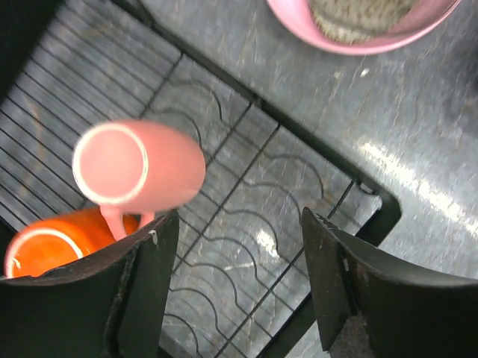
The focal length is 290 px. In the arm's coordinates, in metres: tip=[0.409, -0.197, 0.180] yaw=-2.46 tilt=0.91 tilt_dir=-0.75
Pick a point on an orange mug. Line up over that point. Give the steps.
Orange mug: pixel (55, 242)
Spot straight below the gripper: (269, 199)
Offset right in the image ≈ -0.160 m
Offset up in the image ≈ -0.029 m
Image right, in the arm's axes = (cos(yaw), sin(yaw)) = (cos(-2.46), sin(-2.46)) = (-0.777, -0.630)
Image up, in the arm's axes = (-sin(yaw), cos(yaw)) = (0.630, -0.777)
Move = offset right · image right + offset up · image up = -0.160 · (-0.777, -0.630) + (-0.029) · (0.630, -0.777) = (0.106, 0.123) m
Goal = tip + move = (0.409, -0.197) + (0.106, 0.123) = (0.515, -0.074) m
Length of the move = √(0.106² + 0.123²) = 0.162 m
Lined up before moving (within 0.02 m)? 0.162 ≥ 0.02, so no
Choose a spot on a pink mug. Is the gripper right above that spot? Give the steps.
Pink mug: pixel (137, 167)
Spot straight below the gripper: (269, 199)
Offset right in the image ≈ -0.078 m
Offset up in the image ≈ 0.029 m
Image right, in the arm's axes = (cos(yaw), sin(yaw)) = (cos(-2.46), sin(-2.46)) = (-0.777, -0.630)
Image up, in the arm's axes = (-sin(yaw), cos(yaw)) = (0.630, -0.777)
Move = offset right · image right + offset up · image up = -0.078 · (-0.777, -0.630) + 0.029 · (0.630, -0.777) = (0.079, 0.027) m
Goal = tip + move = (0.409, -0.197) + (0.079, 0.027) = (0.488, -0.170) m
Length of the move = √(0.079² + 0.027²) = 0.083 m
Lined up (within 0.02 m)? 0.083 ≥ 0.02, so no
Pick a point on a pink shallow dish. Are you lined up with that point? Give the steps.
Pink shallow dish: pixel (427, 14)
Spot straight below the gripper: (269, 199)
Offset right in the image ≈ 0.149 m
Offset up in the image ≈ 0.171 m
Image right, in the arm's axes = (cos(yaw), sin(yaw)) = (cos(-2.46), sin(-2.46)) = (-0.777, -0.630)
Image up, in the arm's axes = (-sin(yaw), cos(yaw)) = (0.630, -0.777)
Move = offset right · image right + offset up · image up = 0.149 · (-0.777, -0.630) + 0.171 · (0.630, -0.777) = (-0.008, -0.227) m
Goal = tip + move = (0.409, -0.197) + (-0.008, -0.227) = (0.401, -0.424) m
Length of the move = √((-0.008)² + (-0.227)²) = 0.227 m
Lined up (within 0.02 m)? 0.227 ≥ 0.02, so no
